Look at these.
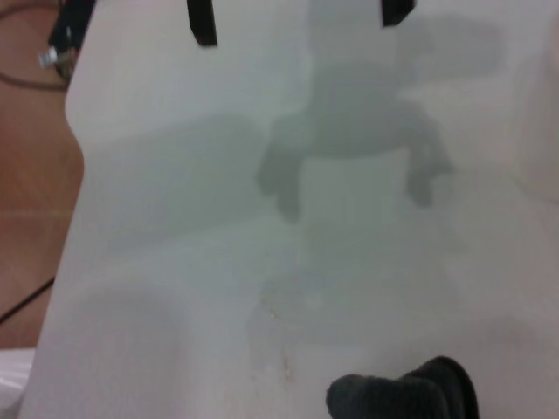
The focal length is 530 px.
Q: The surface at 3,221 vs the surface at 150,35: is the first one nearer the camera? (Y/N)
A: N
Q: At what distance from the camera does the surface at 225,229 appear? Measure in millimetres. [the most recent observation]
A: about 298 mm
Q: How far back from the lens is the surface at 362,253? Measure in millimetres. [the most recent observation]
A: about 290 mm
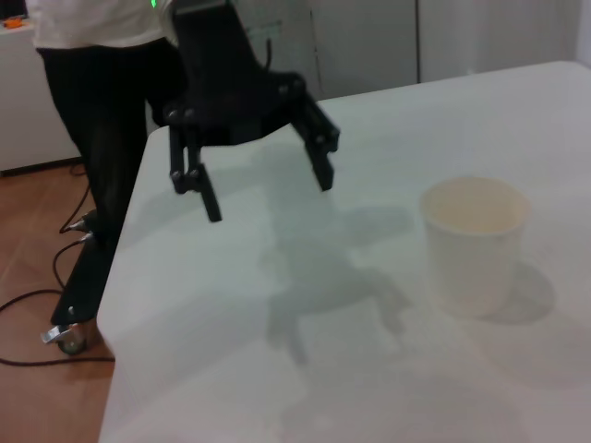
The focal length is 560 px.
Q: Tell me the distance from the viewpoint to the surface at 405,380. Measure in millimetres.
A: about 373 mm
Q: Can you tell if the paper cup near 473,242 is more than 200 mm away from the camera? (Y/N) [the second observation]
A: Y
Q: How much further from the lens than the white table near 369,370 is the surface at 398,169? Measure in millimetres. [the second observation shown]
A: about 222 mm
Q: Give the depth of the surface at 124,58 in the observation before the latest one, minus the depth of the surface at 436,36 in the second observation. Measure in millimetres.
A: -1586 mm
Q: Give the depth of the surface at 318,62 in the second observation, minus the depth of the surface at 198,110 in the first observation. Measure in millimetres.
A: 1821 mm
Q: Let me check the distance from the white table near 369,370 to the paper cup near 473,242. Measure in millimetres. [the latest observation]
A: about 111 mm
